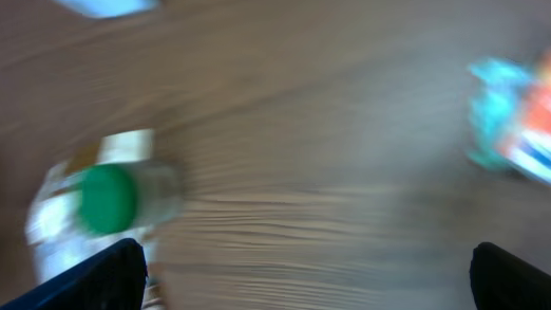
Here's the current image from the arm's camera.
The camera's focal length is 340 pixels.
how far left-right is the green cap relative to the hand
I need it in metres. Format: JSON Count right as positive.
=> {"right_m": -0.184}
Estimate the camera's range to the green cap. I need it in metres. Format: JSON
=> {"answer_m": 0.300}
